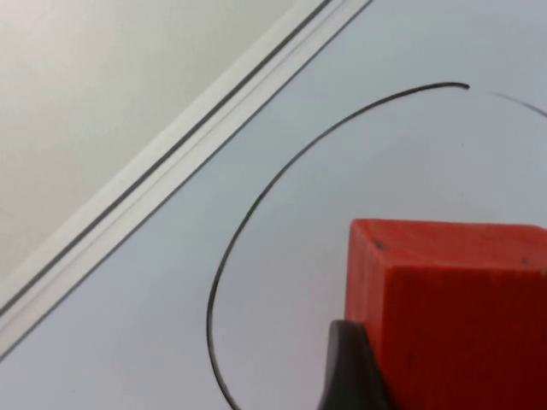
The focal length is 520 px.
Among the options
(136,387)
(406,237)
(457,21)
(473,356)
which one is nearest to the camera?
(473,356)

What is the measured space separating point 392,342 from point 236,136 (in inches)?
3.87

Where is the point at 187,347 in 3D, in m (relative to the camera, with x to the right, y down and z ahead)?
(-0.026, 0.039, 0.159)

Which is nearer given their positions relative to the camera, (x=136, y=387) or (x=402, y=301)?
(x=402, y=301)

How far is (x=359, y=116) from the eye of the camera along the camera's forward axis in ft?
0.56

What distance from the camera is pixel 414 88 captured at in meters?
0.17

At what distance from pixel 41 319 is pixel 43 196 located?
0.04 metres

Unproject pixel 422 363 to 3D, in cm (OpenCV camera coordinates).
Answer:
(2.7, 2.6, 9.5)

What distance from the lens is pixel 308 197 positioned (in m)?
0.17

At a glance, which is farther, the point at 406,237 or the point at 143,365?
the point at 143,365

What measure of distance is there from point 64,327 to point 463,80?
0.15 m

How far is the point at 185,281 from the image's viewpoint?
0.535ft

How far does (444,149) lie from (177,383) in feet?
0.36

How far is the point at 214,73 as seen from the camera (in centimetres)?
18.1

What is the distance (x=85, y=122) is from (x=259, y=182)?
64mm

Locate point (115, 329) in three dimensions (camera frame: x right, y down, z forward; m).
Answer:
(-0.048, 0.034, 0.161)

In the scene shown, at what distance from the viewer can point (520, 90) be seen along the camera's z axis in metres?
0.17

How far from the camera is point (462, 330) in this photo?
0.310ft

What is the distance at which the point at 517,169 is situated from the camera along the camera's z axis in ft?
0.55

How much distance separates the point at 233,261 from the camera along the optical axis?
0.16m

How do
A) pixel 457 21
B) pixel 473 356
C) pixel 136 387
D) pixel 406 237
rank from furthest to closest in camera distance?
pixel 457 21, pixel 136 387, pixel 406 237, pixel 473 356

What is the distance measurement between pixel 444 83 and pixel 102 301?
0.13 meters

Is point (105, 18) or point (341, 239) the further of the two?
point (105, 18)
